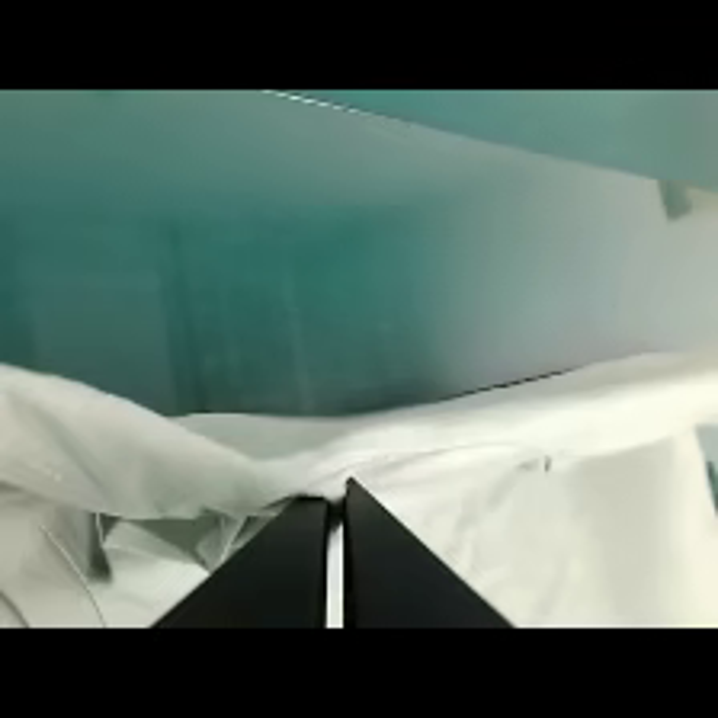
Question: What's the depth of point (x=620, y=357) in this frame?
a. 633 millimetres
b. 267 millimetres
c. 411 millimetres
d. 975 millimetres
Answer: a.

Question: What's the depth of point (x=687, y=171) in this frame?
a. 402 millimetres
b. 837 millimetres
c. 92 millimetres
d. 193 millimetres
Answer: b.

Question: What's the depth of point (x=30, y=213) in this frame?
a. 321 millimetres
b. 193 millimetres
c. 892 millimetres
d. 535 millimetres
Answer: a.

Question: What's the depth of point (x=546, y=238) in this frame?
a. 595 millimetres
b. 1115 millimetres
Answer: a.

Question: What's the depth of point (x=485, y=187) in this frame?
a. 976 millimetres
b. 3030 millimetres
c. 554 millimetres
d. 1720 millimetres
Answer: c.

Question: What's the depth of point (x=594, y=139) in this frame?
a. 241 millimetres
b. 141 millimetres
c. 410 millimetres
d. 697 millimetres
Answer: d.

